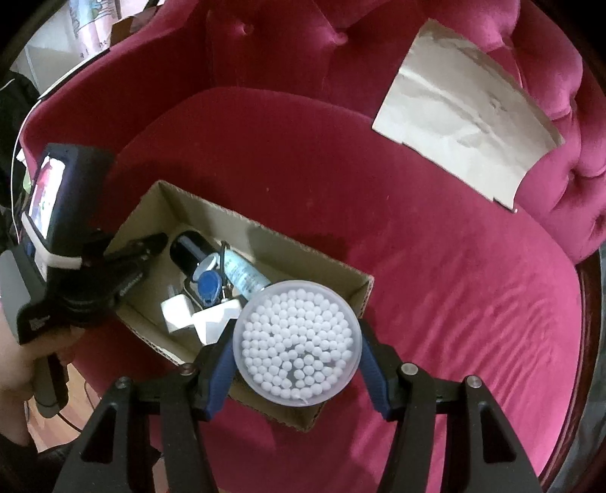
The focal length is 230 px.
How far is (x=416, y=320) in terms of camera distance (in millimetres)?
218

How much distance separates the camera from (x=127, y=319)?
0.468ft

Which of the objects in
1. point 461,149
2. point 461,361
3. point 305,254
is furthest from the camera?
point 461,149

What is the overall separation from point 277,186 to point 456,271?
243 millimetres

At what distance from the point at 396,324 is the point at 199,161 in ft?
1.025

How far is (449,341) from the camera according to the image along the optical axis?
0.692 feet

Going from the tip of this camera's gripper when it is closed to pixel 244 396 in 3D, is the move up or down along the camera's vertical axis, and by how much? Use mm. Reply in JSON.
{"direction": "down", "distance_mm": 56}

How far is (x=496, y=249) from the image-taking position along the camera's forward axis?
0.833 ft

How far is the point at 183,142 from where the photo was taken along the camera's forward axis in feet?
0.949

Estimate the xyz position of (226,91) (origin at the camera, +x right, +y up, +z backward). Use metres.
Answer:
(-0.146, 0.342, -0.356)

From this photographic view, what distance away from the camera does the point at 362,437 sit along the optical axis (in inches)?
6.85

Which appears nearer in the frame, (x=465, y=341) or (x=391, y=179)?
(x=465, y=341)

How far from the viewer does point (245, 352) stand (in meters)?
0.099

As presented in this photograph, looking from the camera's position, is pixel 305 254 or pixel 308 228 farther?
pixel 308 228

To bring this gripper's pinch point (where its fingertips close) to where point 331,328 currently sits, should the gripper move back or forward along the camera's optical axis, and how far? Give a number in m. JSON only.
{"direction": "back", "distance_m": 0.025}

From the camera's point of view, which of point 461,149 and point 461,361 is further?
point 461,149

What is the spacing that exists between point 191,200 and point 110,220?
169 millimetres

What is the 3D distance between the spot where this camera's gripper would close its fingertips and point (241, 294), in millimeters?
93

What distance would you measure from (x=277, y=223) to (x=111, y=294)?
6.96 inches

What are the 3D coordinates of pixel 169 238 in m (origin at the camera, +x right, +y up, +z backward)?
(-0.142, 0.026, -0.227)

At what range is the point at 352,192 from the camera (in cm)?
26.8

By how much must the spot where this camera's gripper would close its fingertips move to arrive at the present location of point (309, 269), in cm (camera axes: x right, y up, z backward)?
(0.7, 3.0, -6.3)

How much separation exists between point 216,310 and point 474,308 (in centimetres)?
28.7

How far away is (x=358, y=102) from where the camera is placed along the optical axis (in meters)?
0.337

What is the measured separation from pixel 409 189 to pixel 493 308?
19.9 cm

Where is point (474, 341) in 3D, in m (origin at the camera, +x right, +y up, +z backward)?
(0.211, -0.095, -0.210)

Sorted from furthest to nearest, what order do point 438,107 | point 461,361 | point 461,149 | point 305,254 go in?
point 461,149, point 438,107, point 461,361, point 305,254
